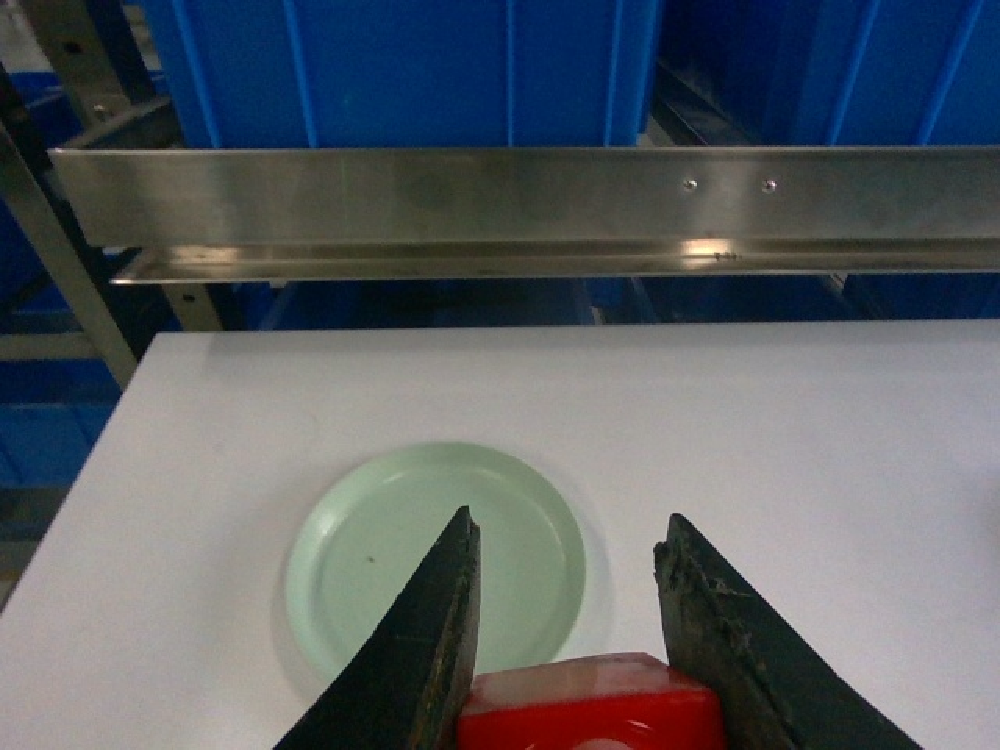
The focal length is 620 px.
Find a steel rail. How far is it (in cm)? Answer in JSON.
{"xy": [532, 203], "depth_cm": 42.5}
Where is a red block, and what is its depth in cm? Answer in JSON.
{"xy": [594, 713], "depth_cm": 7.2}
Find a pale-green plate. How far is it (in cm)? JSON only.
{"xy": [375, 563], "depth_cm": 39.7}
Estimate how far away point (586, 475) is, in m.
0.458
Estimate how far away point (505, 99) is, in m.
0.388
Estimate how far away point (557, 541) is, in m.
0.408
